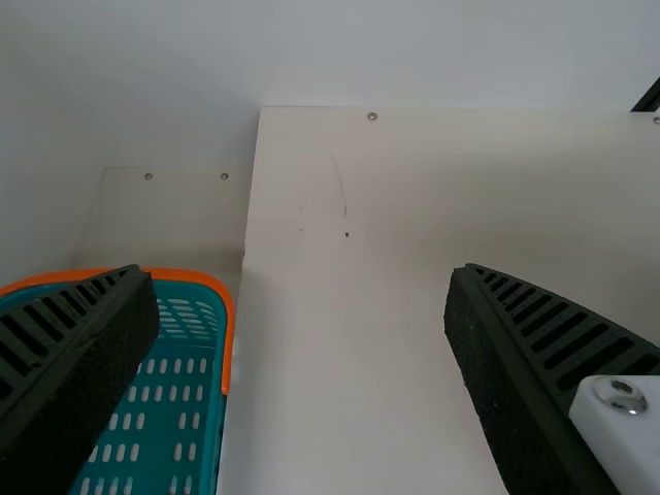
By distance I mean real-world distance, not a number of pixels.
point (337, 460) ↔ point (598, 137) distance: 22.5 inches
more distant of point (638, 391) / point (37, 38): Point (37, 38)
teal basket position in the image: (228, 330)
